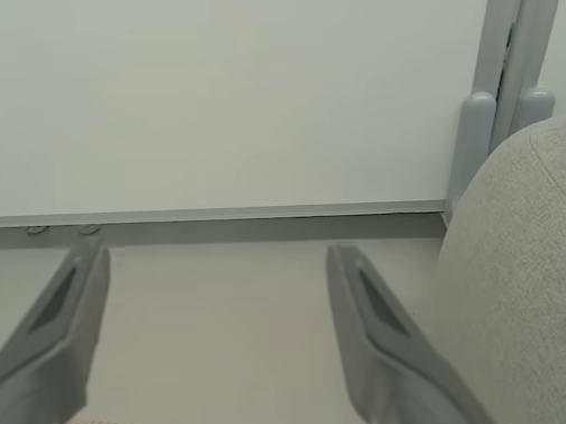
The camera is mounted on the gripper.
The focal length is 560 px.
Relative to the camera, pixel (x=307, y=173) is deeper than pixel (x=36, y=25) by 139 mm.
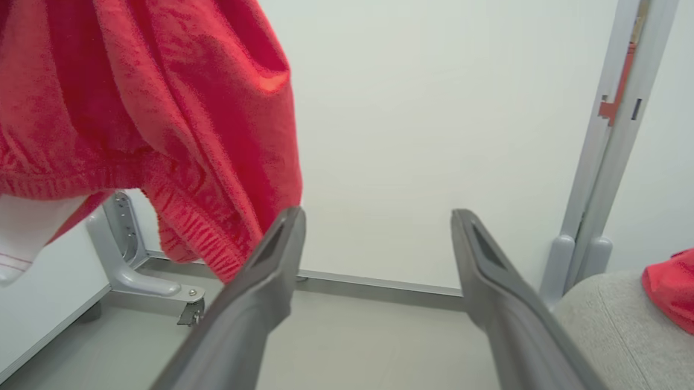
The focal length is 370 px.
Relative to the camera, pixel (x=650, y=13) is deeper than pixel (x=135, y=62) by 366 mm.
